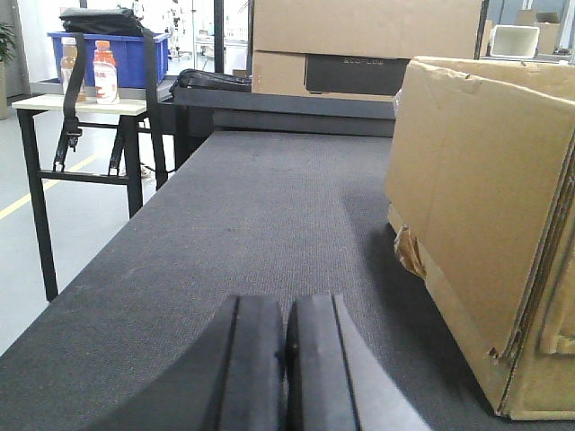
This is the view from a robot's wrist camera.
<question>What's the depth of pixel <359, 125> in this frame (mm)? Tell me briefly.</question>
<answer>Somewhere near 1010 mm.</answer>
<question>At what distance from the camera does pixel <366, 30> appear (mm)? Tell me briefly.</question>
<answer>The depth is 982 mm.</answer>
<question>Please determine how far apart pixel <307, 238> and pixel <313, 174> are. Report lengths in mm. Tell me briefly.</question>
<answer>I get 249 mm.</answer>
